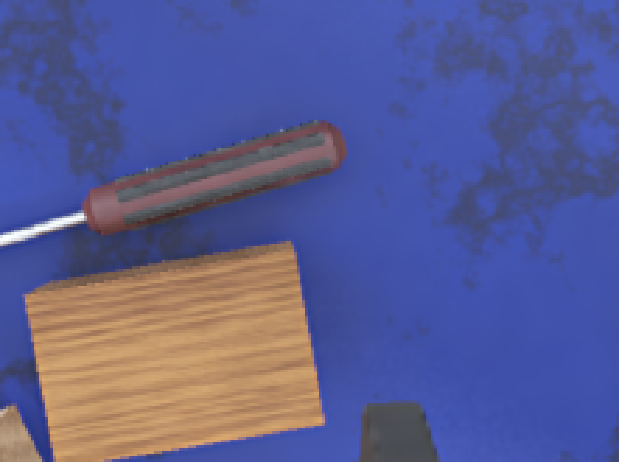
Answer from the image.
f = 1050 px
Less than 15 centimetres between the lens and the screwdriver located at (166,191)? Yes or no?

no

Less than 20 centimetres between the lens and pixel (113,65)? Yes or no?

no

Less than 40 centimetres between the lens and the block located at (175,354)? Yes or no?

yes

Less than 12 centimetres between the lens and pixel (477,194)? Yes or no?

no

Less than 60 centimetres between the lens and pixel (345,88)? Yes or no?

yes

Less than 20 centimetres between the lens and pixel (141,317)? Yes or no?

no

